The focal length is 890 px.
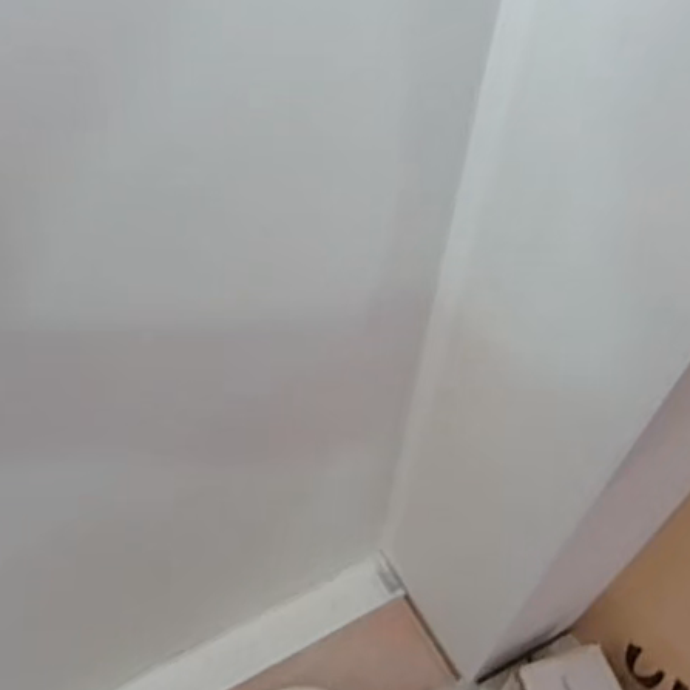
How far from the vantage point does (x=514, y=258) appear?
1.879ft

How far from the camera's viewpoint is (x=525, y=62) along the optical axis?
1.642 ft

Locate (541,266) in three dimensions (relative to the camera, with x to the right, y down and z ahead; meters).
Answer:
(0.115, -0.044, 0.554)

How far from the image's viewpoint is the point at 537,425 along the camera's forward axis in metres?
0.625

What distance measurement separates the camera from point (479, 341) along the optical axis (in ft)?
2.150

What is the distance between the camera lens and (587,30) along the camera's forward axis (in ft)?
1.492

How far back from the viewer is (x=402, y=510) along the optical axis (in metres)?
0.938

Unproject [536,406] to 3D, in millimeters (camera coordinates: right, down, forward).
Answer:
(128, 44, 614)

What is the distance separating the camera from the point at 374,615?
1039mm

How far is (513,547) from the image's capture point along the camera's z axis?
2.384 feet

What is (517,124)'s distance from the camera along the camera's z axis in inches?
20.61

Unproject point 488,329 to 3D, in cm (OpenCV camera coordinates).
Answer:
(9.8, -0.8, 63.4)
